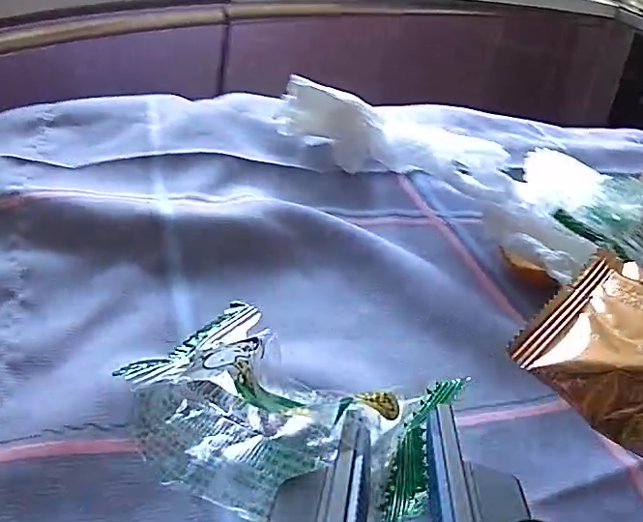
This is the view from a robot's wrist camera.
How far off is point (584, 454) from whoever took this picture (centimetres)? Somewhere near 21.4 centimetres.
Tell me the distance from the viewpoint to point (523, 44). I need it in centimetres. The camera is 122.3 centimetres from point (523, 44).
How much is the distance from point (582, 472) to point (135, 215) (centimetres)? I get 23.1 centimetres.
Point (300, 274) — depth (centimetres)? Its depth is about 28.5 centimetres.
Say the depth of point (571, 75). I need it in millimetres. Depth: 1507 millimetres.
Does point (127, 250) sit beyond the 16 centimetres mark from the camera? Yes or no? Yes.
